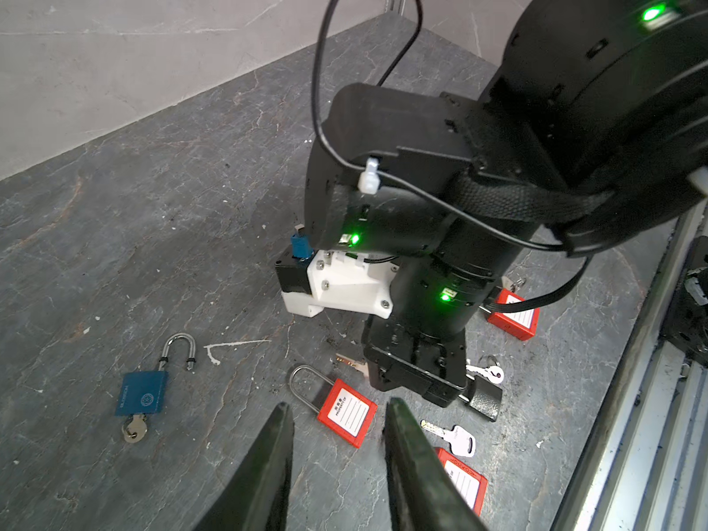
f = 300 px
If you covered the left half of this photo with your hand, would most of the blue padlock located at (142, 392) still be visible?

No.

If this photo were flipped top-to-bottom, on which side of centre would the blue padlock located at (142, 392) be: right or left?

Left.

To line up the gripper with the key located at (135, 430), which way, right or left, should the gripper be moved in the camera's view?

Left.

Suppose the image is mirrored so that its top and bottom trade places. Is the key located at (135, 430) then on the right or left side?

Left.

